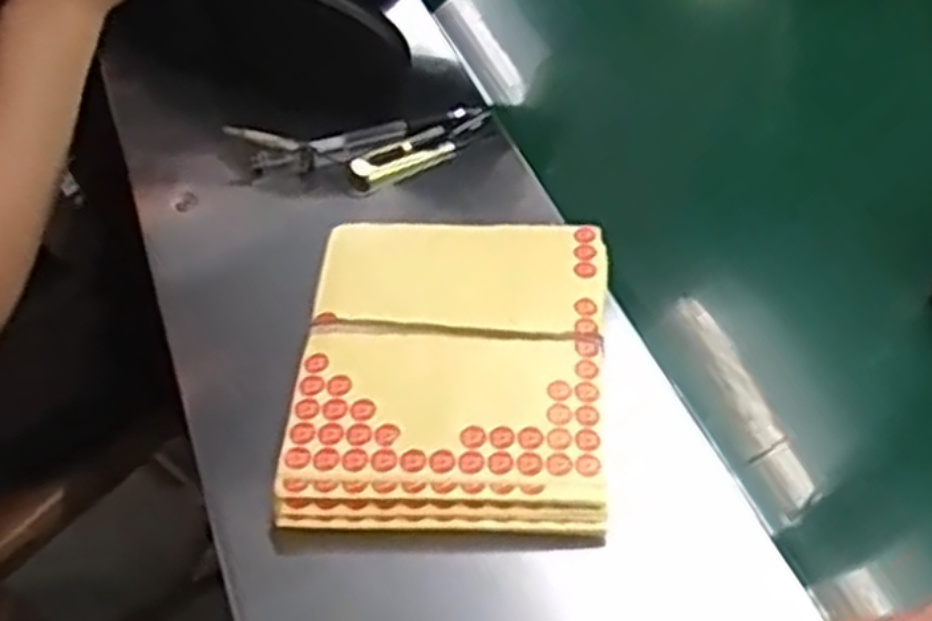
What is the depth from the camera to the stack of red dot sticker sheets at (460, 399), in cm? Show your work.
Opposite edges: (295, 378), (602, 378)
Physical span across the line of sight ≈ 16.4 cm
Span in pixels = 602 - 295 = 307 px
Focal length ≈ 1030 px
Distance from the camera = focal length · physical span / span in pixels = 1030 · 16.4 / 307 = 55.0 cm
